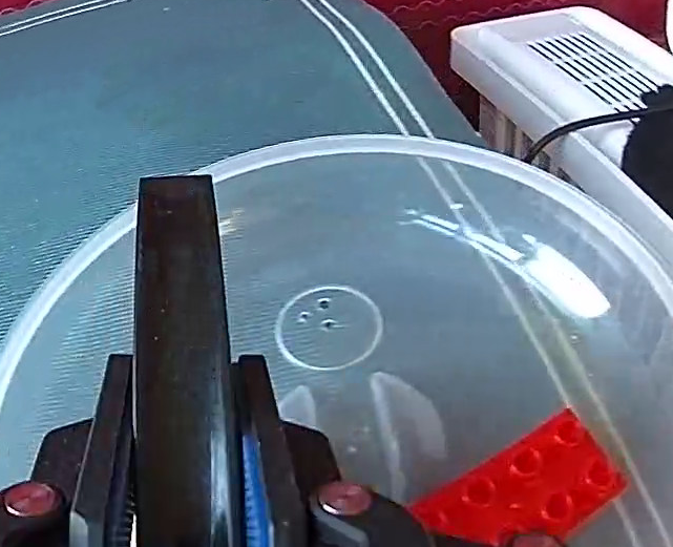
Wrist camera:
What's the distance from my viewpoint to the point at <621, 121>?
19.7 inches from the camera.
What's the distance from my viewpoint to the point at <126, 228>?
8.8 inches from the camera.
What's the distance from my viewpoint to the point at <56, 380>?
7.8 inches from the camera.
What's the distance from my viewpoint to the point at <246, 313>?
9.3 inches from the camera.
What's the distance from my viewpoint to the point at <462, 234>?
9.6 inches from the camera.
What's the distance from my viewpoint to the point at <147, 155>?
12.7 inches from the camera.
